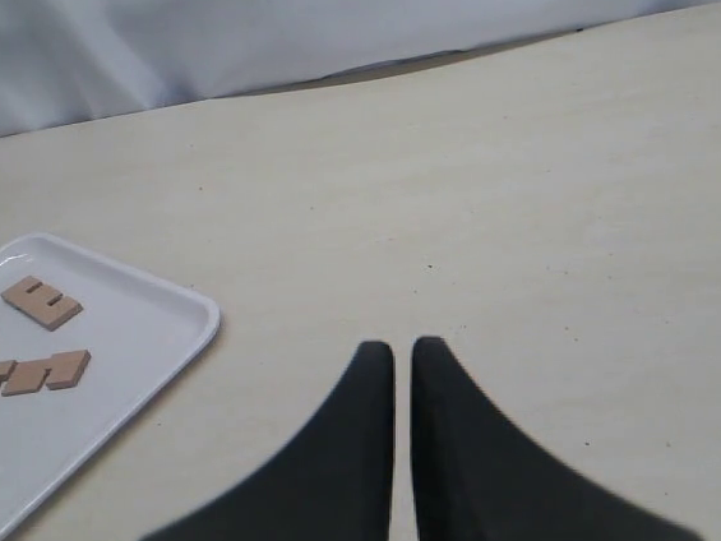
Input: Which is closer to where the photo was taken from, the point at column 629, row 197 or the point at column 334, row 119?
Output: The point at column 629, row 197
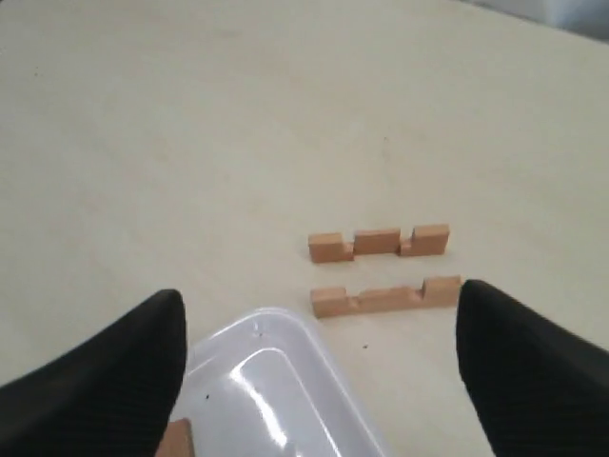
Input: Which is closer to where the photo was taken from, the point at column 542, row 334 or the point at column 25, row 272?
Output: The point at column 542, row 334
